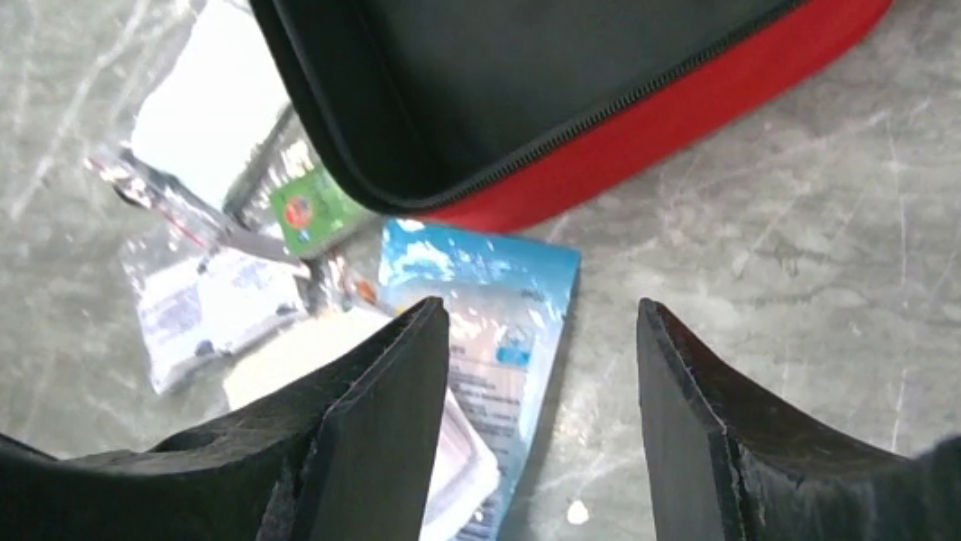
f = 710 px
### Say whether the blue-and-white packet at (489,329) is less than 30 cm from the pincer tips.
yes

